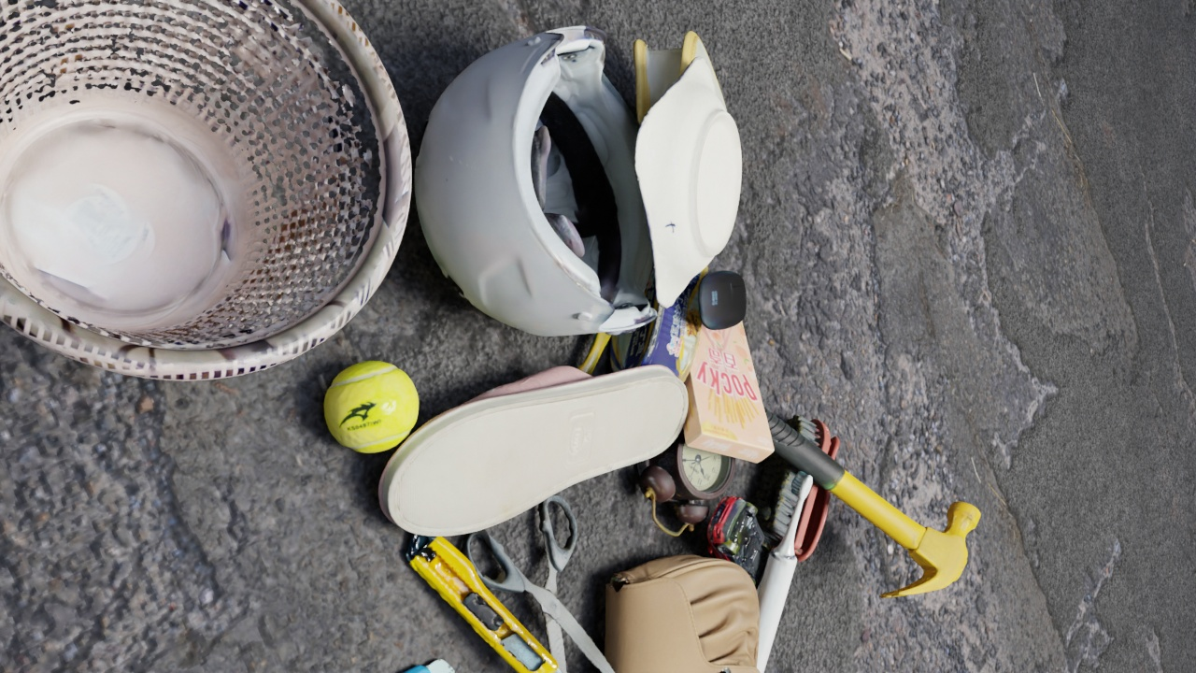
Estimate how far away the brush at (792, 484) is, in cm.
87.4
